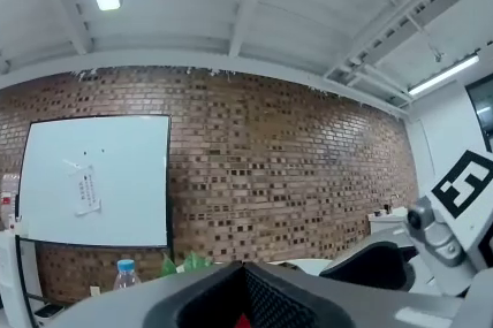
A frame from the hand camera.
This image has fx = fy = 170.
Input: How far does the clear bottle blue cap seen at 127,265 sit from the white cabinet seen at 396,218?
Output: about 2391 mm
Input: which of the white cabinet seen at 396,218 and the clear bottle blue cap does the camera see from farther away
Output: the white cabinet
